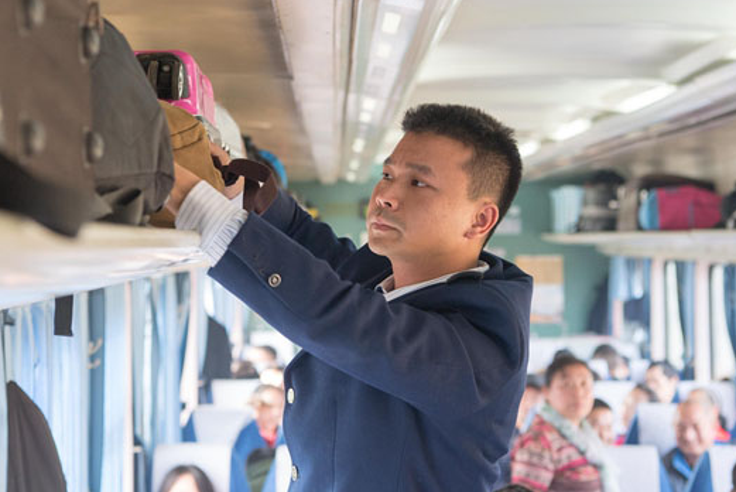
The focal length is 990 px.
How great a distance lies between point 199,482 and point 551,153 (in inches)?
193

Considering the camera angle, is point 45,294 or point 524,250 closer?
point 45,294

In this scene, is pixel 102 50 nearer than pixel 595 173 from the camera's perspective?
Yes

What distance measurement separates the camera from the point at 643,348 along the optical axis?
14.3 m

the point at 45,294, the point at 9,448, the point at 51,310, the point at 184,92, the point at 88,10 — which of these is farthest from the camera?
the point at 51,310

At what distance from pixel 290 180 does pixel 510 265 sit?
12248 millimetres

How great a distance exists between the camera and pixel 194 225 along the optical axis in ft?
4.99

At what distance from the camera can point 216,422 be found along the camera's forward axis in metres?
7.16

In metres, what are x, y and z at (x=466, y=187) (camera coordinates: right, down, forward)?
(0.23, -0.13, 2.26)

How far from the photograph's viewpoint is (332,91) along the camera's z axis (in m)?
4.72

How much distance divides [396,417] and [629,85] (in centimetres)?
534

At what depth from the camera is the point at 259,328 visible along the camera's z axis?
54.4 ft

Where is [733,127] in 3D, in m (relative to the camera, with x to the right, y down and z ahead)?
(2.55, -0.83, 6.98)

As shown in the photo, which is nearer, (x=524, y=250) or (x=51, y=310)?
(x=51, y=310)

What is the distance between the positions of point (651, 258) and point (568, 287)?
8.34ft

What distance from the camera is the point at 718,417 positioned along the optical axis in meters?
8.57

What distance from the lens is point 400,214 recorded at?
222cm

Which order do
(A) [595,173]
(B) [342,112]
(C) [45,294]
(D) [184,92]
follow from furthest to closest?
(A) [595,173]
(B) [342,112]
(D) [184,92]
(C) [45,294]

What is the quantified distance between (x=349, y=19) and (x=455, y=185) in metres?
1.20

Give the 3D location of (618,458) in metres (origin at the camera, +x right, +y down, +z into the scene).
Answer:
(1.53, 1.30, 6.18)

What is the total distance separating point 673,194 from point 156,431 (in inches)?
197

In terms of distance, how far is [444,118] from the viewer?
7.49 ft

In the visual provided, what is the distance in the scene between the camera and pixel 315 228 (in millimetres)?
2567
